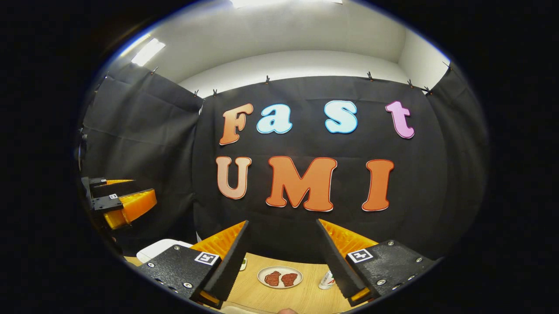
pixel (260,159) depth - 0.801 meters.
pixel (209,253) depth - 0.067 meters.
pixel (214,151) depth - 0.926 meters.
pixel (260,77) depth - 1.444 meters.
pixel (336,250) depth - 0.078 meters.
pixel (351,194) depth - 0.623 meters.
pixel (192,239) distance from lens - 0.865 meters.
